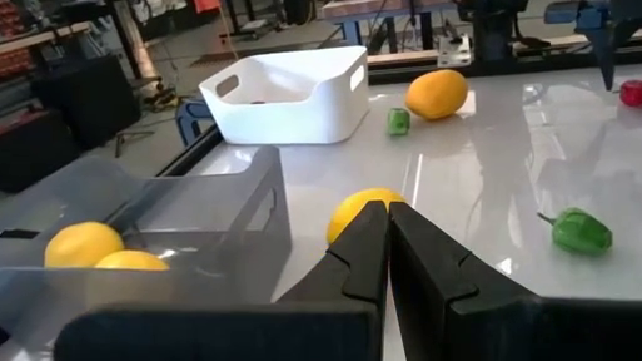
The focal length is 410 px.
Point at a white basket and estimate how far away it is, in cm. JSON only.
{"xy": [298, 120], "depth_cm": 47.2}
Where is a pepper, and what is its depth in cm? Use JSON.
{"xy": [582, 235], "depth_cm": 26.1}
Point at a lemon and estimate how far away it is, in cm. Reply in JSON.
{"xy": [88, 241], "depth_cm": 29.3}
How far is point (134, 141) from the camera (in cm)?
305.6
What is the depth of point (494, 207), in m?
0.329
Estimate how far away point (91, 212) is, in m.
0.347
